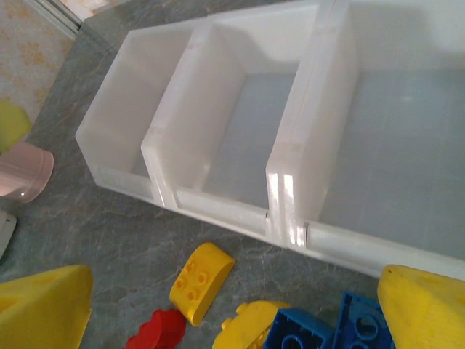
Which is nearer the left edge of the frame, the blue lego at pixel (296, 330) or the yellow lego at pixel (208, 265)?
the yellow lego
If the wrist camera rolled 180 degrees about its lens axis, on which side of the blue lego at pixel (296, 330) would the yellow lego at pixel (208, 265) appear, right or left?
right
